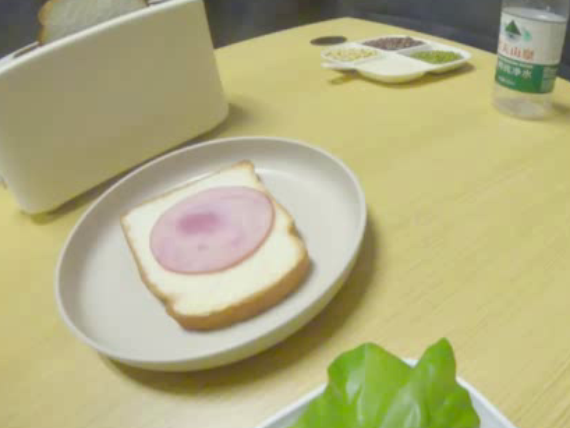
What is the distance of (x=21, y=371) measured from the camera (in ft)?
0.872

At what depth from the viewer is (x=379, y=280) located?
272 millimetres

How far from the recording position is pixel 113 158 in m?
0.394

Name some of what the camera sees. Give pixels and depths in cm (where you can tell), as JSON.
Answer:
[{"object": "grey plate", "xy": [103, 300], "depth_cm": 28.0}, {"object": "white toaster", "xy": [98, 101], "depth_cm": 35.5}, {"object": "water bottle", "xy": [533, 29]}, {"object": "small divided dish", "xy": [395, 59], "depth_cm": 52.7}]

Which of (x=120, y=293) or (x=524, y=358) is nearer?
(x=524, y=358)

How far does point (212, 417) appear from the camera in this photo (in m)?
0.214

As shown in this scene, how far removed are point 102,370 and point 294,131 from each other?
29.3 centimetres

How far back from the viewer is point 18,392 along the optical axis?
252mm

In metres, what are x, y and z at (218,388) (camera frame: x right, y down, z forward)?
(-0.040, 0.104, 0.229)

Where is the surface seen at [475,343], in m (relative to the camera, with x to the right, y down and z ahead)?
(0.104, 0.079, 0.224)

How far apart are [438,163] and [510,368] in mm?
212

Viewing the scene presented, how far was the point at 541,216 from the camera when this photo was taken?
0.295 meters

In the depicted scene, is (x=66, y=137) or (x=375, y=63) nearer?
(x=66, y=137)

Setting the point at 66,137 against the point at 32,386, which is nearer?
the point at 32,386

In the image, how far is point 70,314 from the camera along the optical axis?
0.817ft

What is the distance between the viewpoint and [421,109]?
1.457 feet

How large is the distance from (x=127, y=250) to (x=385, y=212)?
0.613 feet

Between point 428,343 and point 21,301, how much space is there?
0.310 metres
